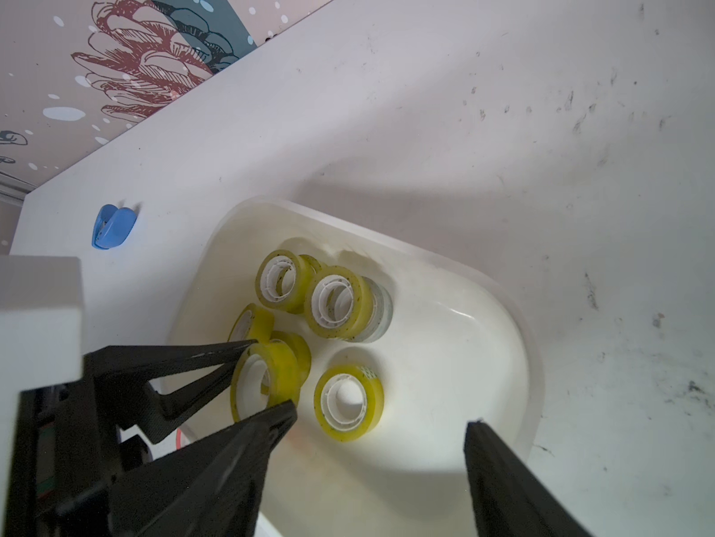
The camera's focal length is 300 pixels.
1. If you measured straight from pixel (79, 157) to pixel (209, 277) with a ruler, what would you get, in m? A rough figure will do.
0.60 m
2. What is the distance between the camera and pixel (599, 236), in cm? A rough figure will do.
19 cm
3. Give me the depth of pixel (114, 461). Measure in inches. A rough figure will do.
5 in
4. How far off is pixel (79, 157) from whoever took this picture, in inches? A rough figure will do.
24 in
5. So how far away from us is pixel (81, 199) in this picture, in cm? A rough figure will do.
52 cm
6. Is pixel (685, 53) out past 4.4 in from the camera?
yes
